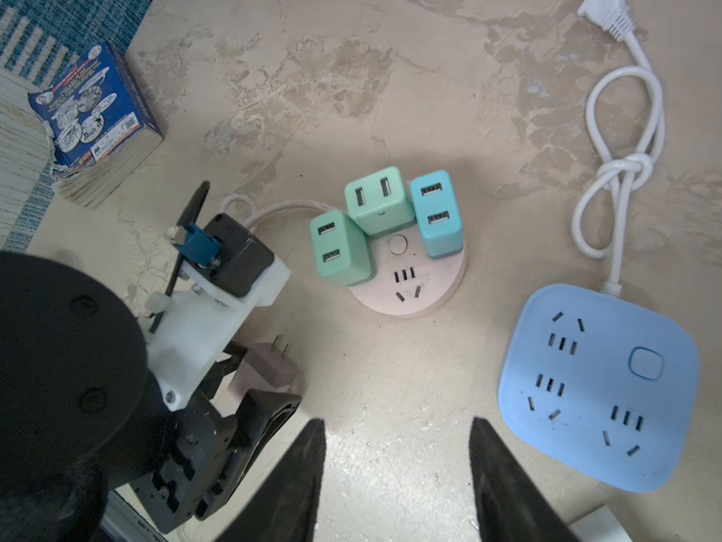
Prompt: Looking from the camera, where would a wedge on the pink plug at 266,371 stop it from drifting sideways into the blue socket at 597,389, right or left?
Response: right

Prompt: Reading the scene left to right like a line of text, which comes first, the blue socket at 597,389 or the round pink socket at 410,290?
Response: the round pink socket

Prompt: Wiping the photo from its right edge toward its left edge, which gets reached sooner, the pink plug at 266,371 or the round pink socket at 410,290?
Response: the round pink socket

